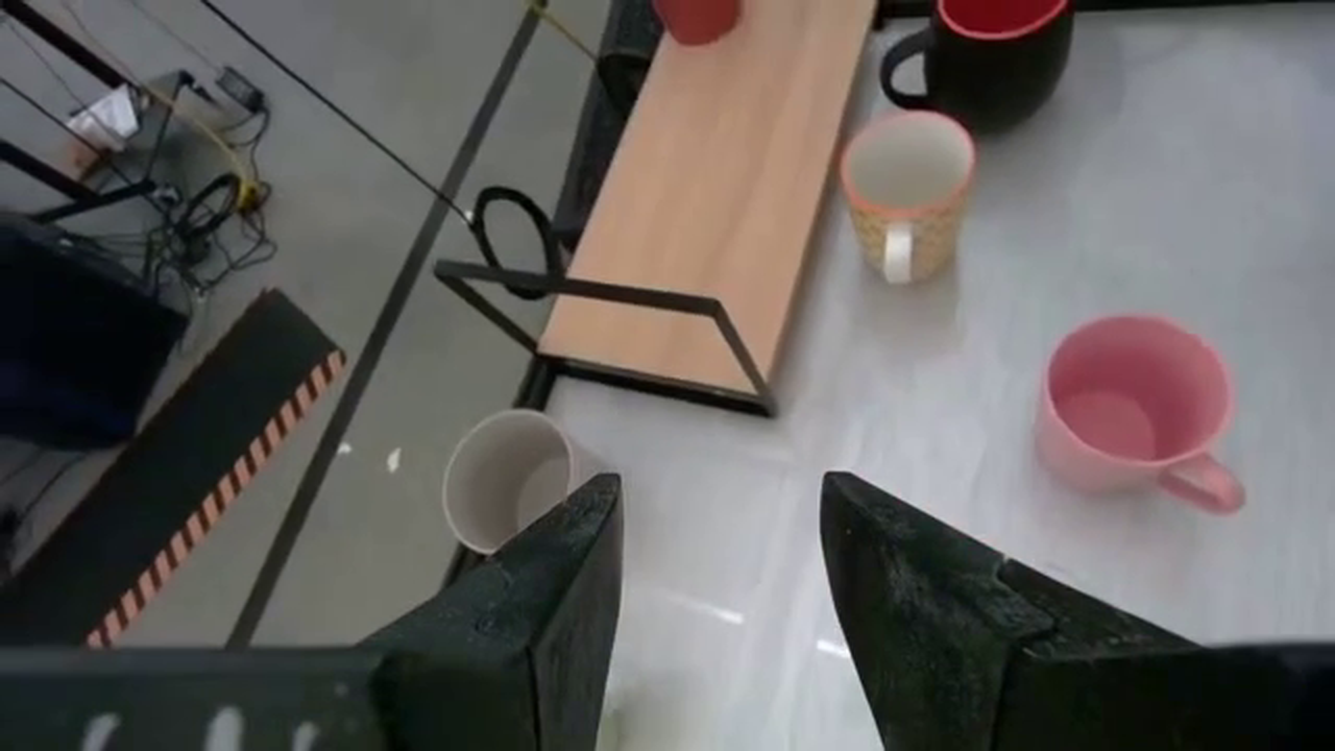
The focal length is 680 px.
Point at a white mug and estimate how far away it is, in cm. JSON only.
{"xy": [516, 468], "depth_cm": 53.6}
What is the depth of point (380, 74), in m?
2.354
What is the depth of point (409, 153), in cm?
212.9
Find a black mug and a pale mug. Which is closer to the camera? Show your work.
Black mug: at (993, 42), depth ~ 46.0 cm
Pale mug: at (1137, 389), depth ~ 41.8 cm
Compare the depths: 41.8 < 46.0
Closer to the camera: pale mug
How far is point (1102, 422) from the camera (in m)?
0.436
